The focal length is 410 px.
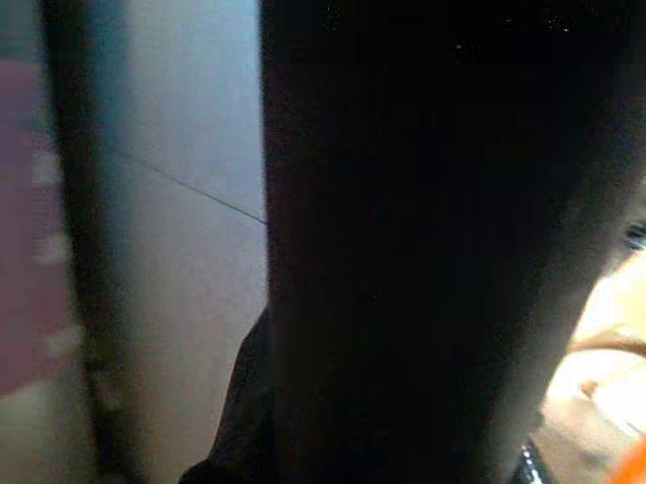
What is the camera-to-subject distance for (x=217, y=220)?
0.512 m

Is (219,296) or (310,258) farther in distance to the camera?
(219,296)

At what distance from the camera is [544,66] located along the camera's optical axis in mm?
39

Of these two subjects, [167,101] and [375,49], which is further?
[167,101]

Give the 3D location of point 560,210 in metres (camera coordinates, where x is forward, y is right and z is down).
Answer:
(0.044, 0.026, -0.003)

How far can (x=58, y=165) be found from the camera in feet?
1.517

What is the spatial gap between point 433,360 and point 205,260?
52.5 cm

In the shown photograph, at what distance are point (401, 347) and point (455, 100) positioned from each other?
0.097 feet

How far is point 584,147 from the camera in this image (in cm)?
4.1

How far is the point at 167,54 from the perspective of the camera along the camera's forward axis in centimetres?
50.3

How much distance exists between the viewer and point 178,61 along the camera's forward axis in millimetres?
494

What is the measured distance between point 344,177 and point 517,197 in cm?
1.8

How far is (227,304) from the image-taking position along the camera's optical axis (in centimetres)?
53.5

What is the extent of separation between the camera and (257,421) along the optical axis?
0.061 m

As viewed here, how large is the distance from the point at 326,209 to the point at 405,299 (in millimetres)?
14

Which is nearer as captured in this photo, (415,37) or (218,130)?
(415,37)

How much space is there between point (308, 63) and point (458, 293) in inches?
1.22

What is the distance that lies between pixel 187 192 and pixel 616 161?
54.2 cm

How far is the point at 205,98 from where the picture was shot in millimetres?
479

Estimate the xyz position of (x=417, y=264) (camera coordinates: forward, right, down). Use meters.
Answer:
(0.047, 0.011, 0.003)

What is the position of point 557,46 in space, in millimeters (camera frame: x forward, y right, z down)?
(38, 22, -18)
